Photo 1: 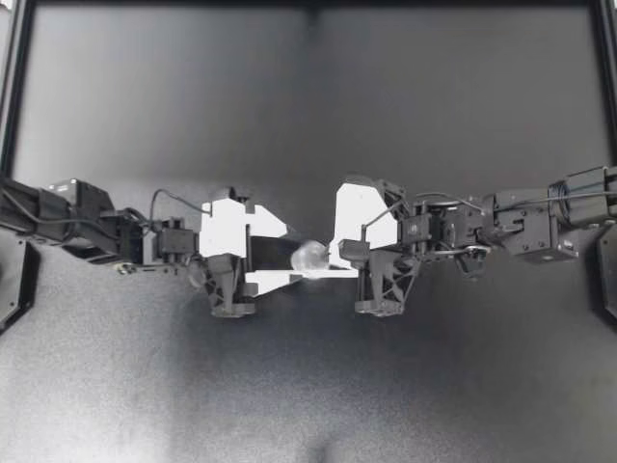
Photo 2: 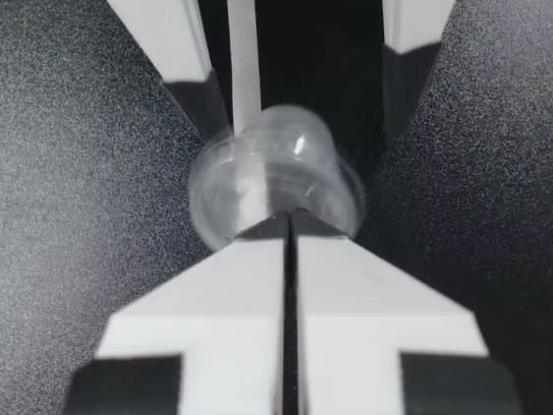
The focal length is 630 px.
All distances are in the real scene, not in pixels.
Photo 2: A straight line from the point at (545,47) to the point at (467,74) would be 0.026 m long.
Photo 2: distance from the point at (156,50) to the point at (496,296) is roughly 0.120 m
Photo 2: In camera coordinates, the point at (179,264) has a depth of 0.190 m.
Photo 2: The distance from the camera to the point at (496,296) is 0.184 m.
